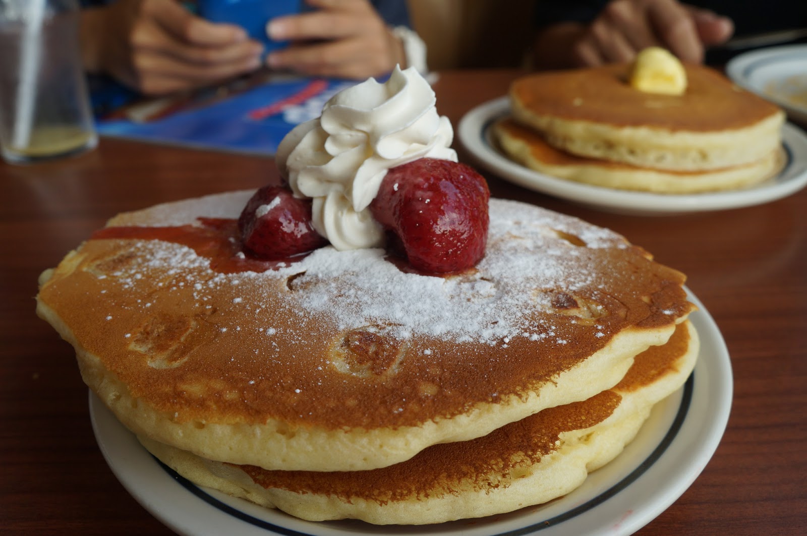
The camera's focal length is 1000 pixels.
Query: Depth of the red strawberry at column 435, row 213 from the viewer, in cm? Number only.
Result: 25.9
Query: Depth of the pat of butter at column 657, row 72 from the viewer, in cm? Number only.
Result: 44.9
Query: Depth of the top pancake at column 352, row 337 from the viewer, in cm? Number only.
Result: 24.2
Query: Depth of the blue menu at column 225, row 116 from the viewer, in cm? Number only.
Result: 52.1
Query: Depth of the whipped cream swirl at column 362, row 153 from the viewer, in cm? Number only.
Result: 27.6
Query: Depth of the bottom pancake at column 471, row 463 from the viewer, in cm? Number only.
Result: 23.2
